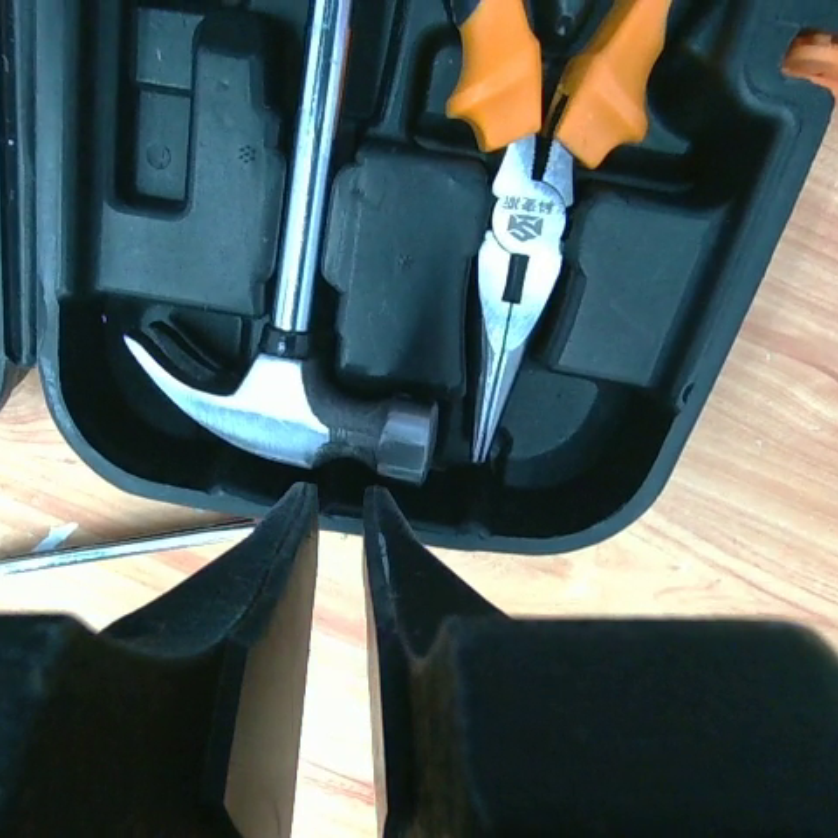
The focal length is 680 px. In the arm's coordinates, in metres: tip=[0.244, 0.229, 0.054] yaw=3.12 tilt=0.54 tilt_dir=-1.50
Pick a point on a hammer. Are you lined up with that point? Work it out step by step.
Hammer: at (287, 414)
Where the gripper would land: (343, 484)
Error right in the image ≈ -0.012 m
Error up in the image ≈ 0.019 m
Image right, in the arm's axes = (cos(yaw), sin(yaw)) = (cos(3.12), sin(3.12)) = (-1.000, 0.022)
Image up, in the arm's axes = (-sin(yaw), cos(yaw)) = (-0.022, -1.000)
Move = error right · image right + error up · image up = -0.012 · (-1.000, 0.022) + 0.019 · (-0.022, -1.000) = (0.012, -0.019) m
Target = tip + move = (0.244, 0.229) + (0.012, -0.019) = (0.256, 0.210) m
Length of the move = √(0.012² + (-0.019)²) = 0.022 m
Lined up (within 0.02 m)? 0.022 ≥ 0.02, so no
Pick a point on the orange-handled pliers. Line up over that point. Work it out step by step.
Orange-handled pliers: at (596, 114)
Where the gripper would land: (343, 484)
Error right in the image ≈ 0.049 m
Error up in the image ≈ 0.080 m
Image right, in the arm's axes = (cos(yaw), sin(yaw)) = (cos(3.12), sin(3.12)) = (-1.000, 0.022)
Image up, in the arm's axes = (-sin(yaw), cos(yaw)) = (-0.022, -1.000)
Move = error right · image right + error up · image up = 0.049 · (-1.000, 0.022) + 0.080 · (-0.022, -1.000) = (-0.051, -0.079) m
Target = tip + move = (0.244, 0.229) + (-0.051, -0.079) = (0.193, 0.150) m
Length of the move = √((-0.051)² + (-0.079)²) = 0.094 m
Lined up already (within 0.02 m)? 0.094 ≥ 0.02, so no
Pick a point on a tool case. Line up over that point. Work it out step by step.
Tool case: at (119, 130)
Where the gripper would land: (343, 484)
Error right in the image ≈ -0.047 m
Error up in the image ≈ 0.077 m
Image right, in the arm's axes = (cos(yaw), sin(yaw)) = (cos(3.12), sin(3.12)) = (-1.000, 0.022)
Image up, in the arm's axes = (-sin(yaw), cos(yaw)) = (-0.022, -1.000)
Move = error right · image right + error up · image up = -0.047 · (-1.000, 0.022) + 0.077 · (-0.022, -1.000) = (0.045, -0.078) m
Target = tip + move = (0.244, 0.229) + (0.045, -0.078) = (0.289, 0.151) m
Length of the move = √(0.045² + (-0.078)²) = 0.090 m
Lined up already (within 0.02 m)? 0.090 ≥ 0.02, so no
